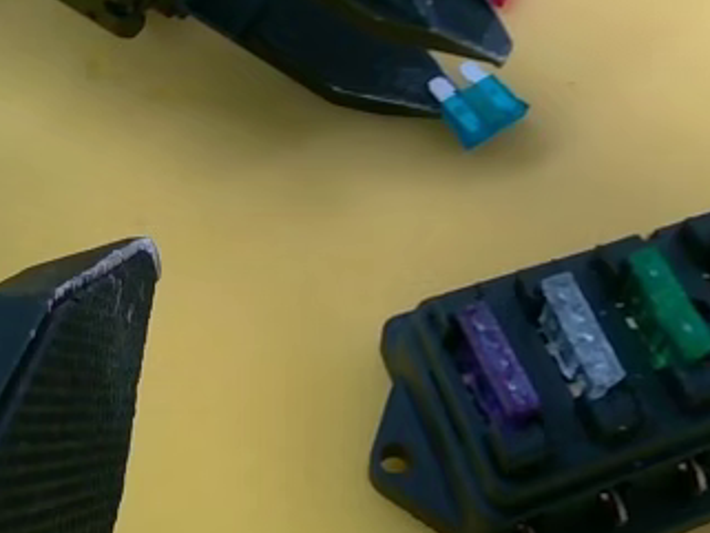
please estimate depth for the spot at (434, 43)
In camera coordinates, the spot at (434, 43) has a depth of 188 mm.

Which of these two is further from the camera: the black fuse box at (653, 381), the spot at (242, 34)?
Seen from the camera, of the black fuse box at (653, 381) and the spot at (242, 34) the further one is the spot at (242, 34).

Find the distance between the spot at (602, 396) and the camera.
The distance between the camera and the spot at (602, 396) comes out to 141 mm.

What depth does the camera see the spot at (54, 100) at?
From where the picture was taken, the spot at (54, 100) is about 216 mm away.

